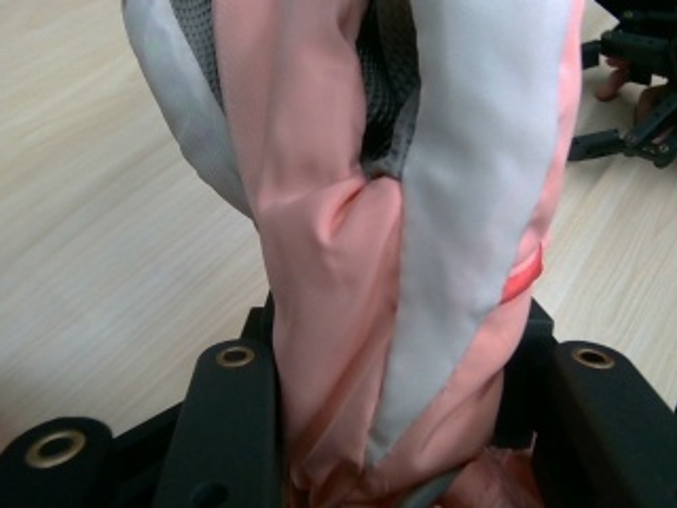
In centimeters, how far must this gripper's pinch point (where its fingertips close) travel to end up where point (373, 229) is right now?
5.3

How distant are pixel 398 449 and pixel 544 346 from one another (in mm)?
31

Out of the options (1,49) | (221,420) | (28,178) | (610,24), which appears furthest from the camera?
(610,24)

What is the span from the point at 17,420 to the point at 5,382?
0.02 metres

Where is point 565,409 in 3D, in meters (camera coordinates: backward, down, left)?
(-0.066, 0.023, -0.033)

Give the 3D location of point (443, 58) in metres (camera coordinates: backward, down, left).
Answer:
(-0.055, -0.024, -0.013)

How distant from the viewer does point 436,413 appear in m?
0.07

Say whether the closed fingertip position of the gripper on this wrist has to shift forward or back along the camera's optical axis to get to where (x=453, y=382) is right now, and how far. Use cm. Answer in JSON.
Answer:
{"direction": "back", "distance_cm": 4.6}

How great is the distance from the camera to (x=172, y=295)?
0.845 ft

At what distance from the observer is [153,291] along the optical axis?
0.26 metres

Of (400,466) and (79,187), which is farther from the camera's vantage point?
(79,187)

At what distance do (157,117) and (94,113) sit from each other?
3.7 cm

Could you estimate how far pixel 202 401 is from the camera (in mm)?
64

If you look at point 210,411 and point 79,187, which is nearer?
point 210,411

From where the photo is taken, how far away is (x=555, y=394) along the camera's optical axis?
0.07 meters

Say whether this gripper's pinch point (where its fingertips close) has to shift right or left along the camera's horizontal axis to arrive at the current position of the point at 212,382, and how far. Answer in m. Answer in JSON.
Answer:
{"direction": "left", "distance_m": 0.030}

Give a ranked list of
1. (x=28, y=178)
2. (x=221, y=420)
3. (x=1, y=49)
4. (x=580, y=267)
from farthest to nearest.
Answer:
(x=580, y=267)
(x=1, y=49)
(x=28, y=178)
(x=221, y=420)

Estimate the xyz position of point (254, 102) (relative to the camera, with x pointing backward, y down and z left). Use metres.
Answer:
(-0.070, -0.023, 0.013)

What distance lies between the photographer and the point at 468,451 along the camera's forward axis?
0.242 feet

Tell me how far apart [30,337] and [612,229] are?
396 millimetres

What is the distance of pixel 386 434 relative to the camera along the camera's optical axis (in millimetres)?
67

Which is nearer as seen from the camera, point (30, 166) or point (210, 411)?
point (210, 411)

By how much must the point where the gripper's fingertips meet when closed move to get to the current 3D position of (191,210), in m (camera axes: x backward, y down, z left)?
(-0.164, -0.034, 0.099)

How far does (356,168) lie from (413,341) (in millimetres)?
26

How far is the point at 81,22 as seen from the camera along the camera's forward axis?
11.97 inches

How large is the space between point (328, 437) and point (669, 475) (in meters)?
0.04

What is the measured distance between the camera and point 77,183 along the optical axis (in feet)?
0.88
